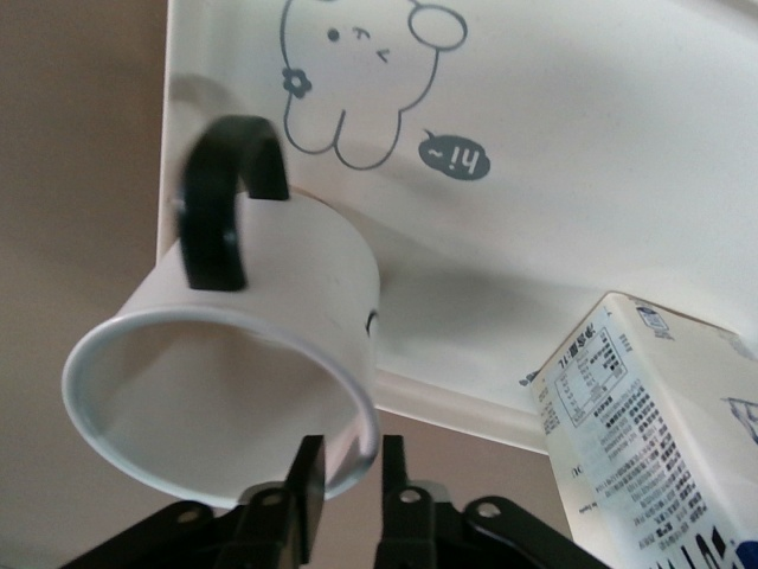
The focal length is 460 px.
Quick one: fingertip distance to the cup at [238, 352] in mm? Leave out the unit. 81
